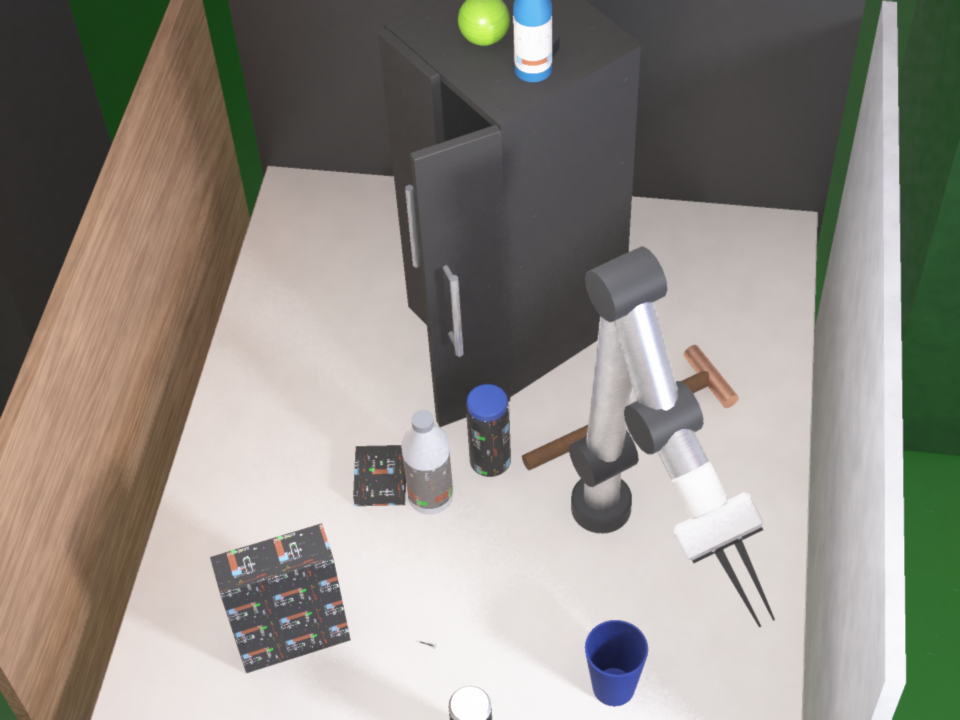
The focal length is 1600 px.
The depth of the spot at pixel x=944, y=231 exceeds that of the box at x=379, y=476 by 1.3 feet.
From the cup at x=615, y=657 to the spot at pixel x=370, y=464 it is 1.5 feet.
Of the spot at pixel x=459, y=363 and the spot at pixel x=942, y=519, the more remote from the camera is the spot at pixel x=942, y=519.
